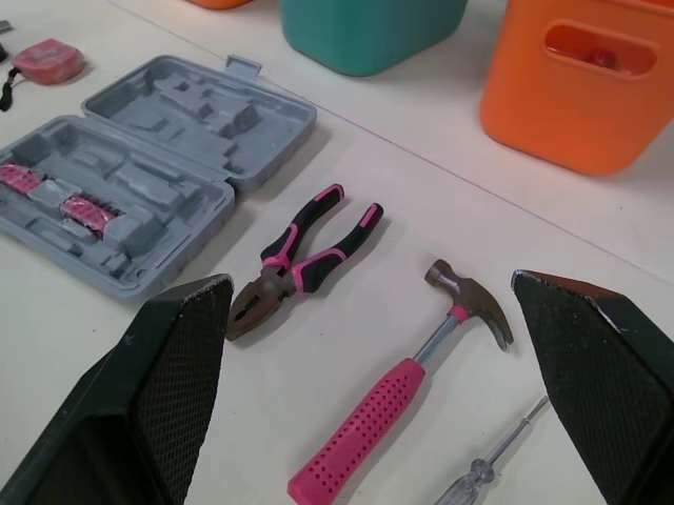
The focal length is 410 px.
[INFO] the spot at pixel (594, 375) z distance from camera (centimeters): 7.1
[INFO] depth reading for the spot at pixel (231, 83) (centimeters): 42.9
[INFO] the spot at pixel (135, 149) depth estimate (centimeters): 35.2
[INFO] the spot at pixel (335, 175)-the spot at pixel (259, 250) closer to camera: spot at pixel (259, 250)
[INFO] camera range to the spot at pixel (19, 207) (centimeters): 31.9
[INFO] real distance the spot at pixel (135, 149) to the spot at pixel (259, 250) (centimeters): 14.8
